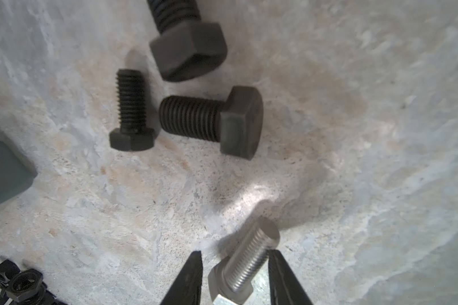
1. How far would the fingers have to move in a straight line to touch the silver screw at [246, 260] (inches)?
Looks like 0.3 in.
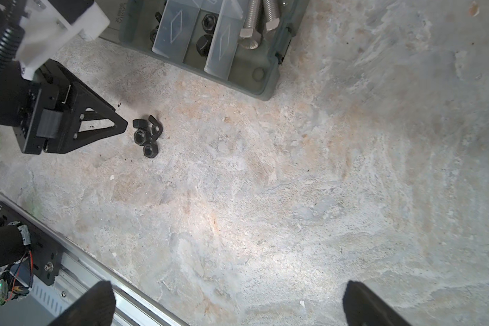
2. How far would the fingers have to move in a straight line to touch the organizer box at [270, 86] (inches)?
Looks like 7.6 in.
